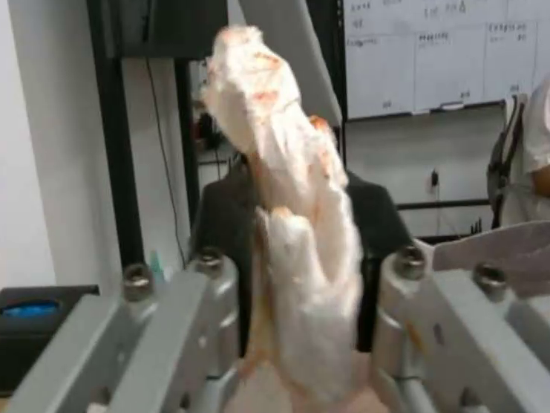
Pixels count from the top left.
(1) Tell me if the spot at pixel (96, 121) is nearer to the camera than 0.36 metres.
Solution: no
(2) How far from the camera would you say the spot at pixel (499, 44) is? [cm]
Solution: 245 centimetres
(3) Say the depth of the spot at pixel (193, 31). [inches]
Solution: 36 inches
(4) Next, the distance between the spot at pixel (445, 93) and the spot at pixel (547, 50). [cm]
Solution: 69 centimetres
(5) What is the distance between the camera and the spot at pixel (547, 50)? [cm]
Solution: 246 centimetres
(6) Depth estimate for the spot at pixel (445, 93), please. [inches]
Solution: 99 inches
